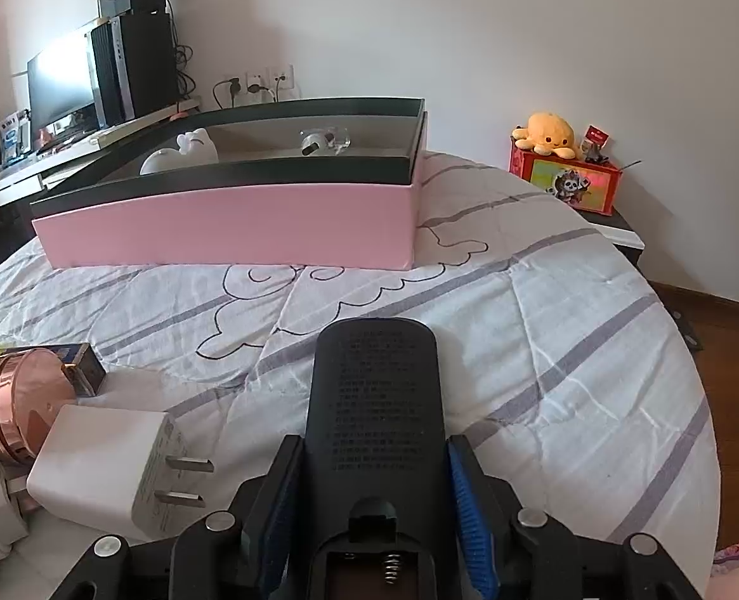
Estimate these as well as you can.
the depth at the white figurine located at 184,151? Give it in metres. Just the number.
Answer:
0.282
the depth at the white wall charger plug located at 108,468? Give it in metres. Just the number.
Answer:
0.087
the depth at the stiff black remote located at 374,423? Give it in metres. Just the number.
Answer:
0.109
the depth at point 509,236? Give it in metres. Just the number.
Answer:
0.223
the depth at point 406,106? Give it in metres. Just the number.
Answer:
0.357
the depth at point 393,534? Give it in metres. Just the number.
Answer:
0.079
